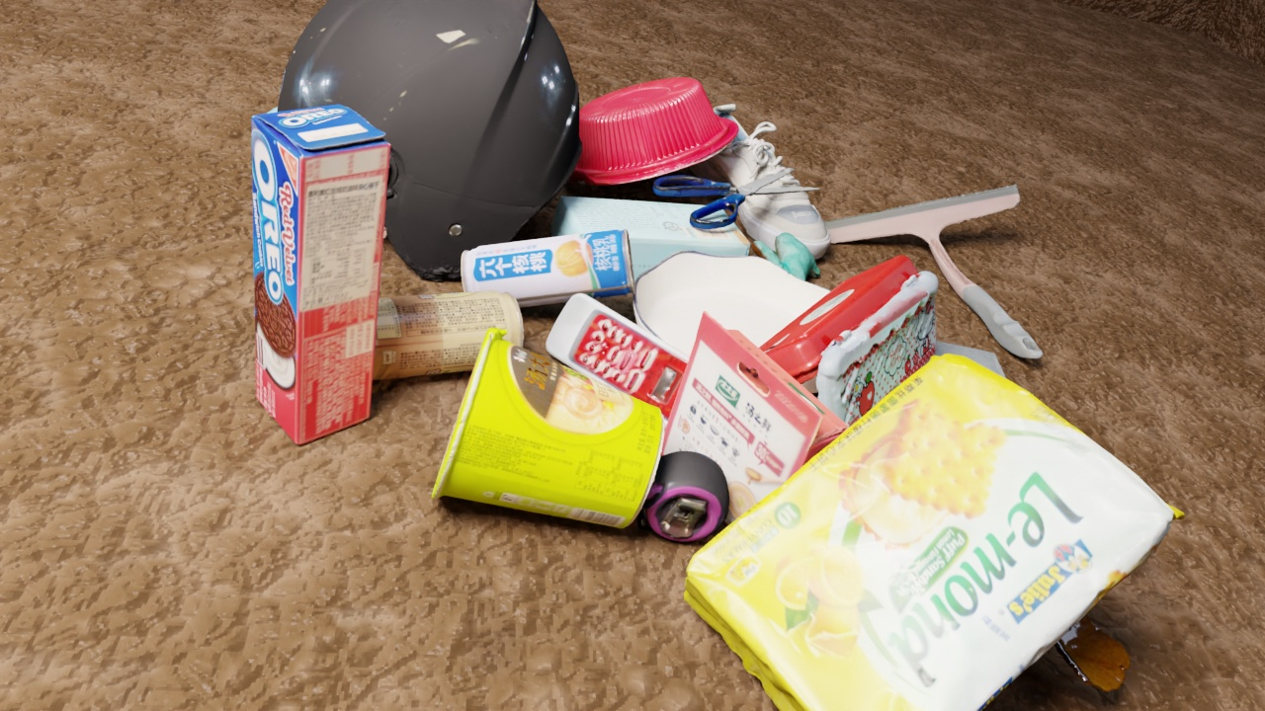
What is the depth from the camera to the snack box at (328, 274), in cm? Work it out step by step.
Opposite edges: (319, 107), (319, 437)
Physical span across the line of sight ~ 20.0 cm
Apparent span = 437 - 107 = 330 px
Focal length ~ 910 px
Depth = focal length * physical span / apparent span = 910 * 20.0 / 330 = 55.2 cm
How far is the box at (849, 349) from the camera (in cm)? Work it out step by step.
Opposite edges: (805, 386), (936, 277)
Physical span across the line of sight ~ 12.8 cm
Apparent span = sqrt((936 - 805)**2 + (386 - 277)**2) = 170 px
Depth = focal length * physical span / apparent span = 910 * 12.8 / 170 = 68.5 cm
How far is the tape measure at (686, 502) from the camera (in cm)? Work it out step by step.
Opposite edges: (686, 451), (686, 542)
Physical span across the line of sight ~ 5.8 cm
Apparent span = 542 - 451 = 91 px
Depth = focal length * physical span / apparent span = 910 * 5.8 / 91 = 58.0 cm
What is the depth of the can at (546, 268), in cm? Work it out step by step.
Opposite edges: (461, 281), (631, 260)
Physical span across the line of sight ~ 13.8 cm
Apparent span = sqrt((631 - 461)**2 + (281 - 260)**2) = 171 px
Depth = focal length * physical span / apparent span = 910 * 13.8 / 171 = 73.4 cm
